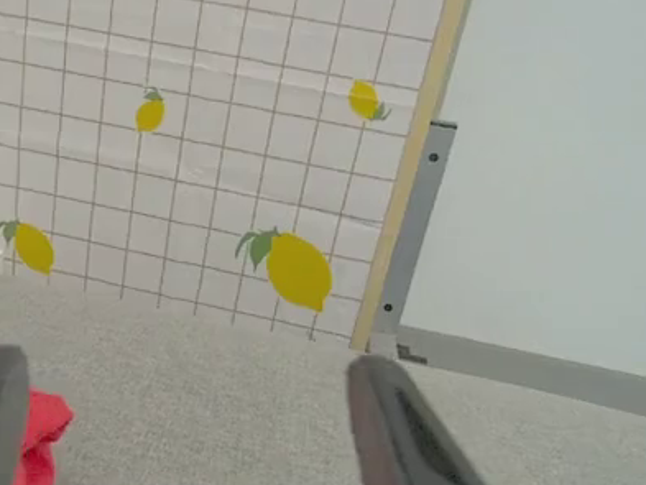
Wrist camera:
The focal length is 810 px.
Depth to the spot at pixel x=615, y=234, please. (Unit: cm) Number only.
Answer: 114.1
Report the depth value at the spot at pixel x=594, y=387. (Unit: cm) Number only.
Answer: 121.9
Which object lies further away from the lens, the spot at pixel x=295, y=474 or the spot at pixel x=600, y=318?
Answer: spot at pixel x=600, y=318
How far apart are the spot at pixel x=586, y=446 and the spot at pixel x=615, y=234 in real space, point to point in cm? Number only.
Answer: 74.2
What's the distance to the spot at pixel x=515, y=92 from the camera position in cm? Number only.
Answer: 108.1
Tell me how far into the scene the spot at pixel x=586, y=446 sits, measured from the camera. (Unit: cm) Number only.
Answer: 44.7
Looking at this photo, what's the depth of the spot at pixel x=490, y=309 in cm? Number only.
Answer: 118.8
